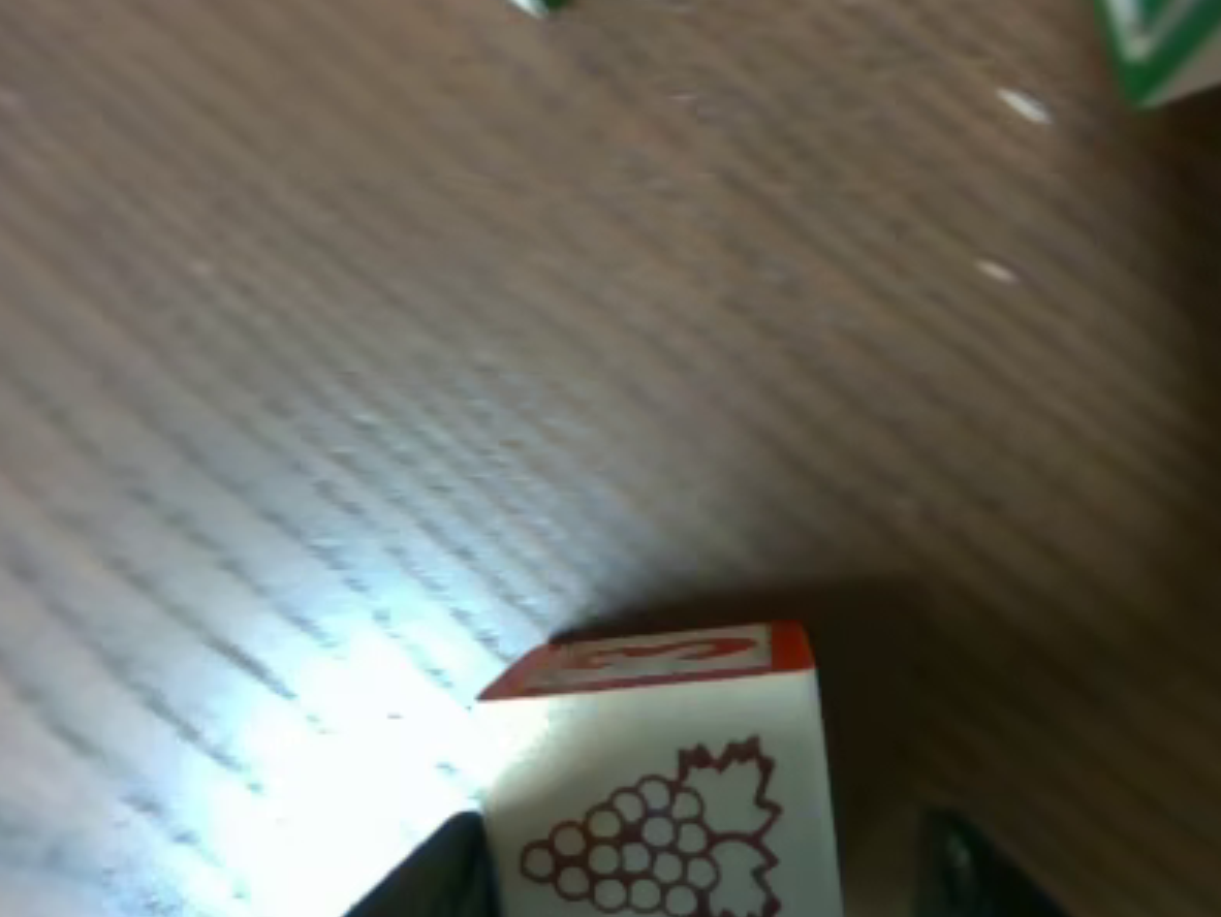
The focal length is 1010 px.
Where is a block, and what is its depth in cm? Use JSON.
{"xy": [658, 816], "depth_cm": 8.4}
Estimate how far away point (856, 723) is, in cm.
11.3
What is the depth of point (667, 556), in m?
0.11
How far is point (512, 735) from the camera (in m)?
0.09
